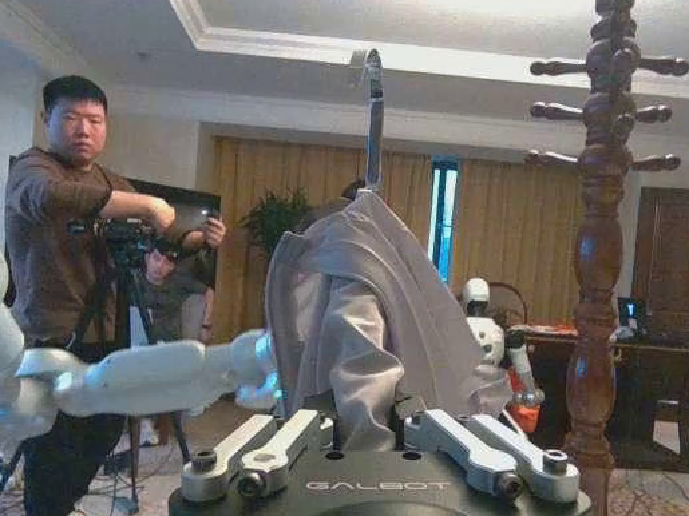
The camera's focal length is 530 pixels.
1. Who's farther from the camera here, the spot at pixel [493, 336] or the spot at pixel [474, 120]?
1. the spot at pixel [493, 336]
2. the spot at pixel [474, 120]
2
2. Who's farther from the camera here, the spot at pixel [530, 84] or the spot at pixel [597, 149]?
1. the spot at pixel [597, 149]
2. the spot at pixel [530, 84]
2
3. Who's farther from the camera here, the spot at pixel [636, 223] or the spot at pixel [23, 76]?
1. the spot at pixel [636, 223]
2. the spot at pixel [23, 76]
1
4. Please estimate how far the spot at pixel [636, 223] lies from the spot at pixel [474, 120].
1. 5.4 ft
2. 3.6 ft
1
5. Let me know the depth of the spot at pixel [428, 90].
1. 13.0 ft
2. 8.4 ft
1
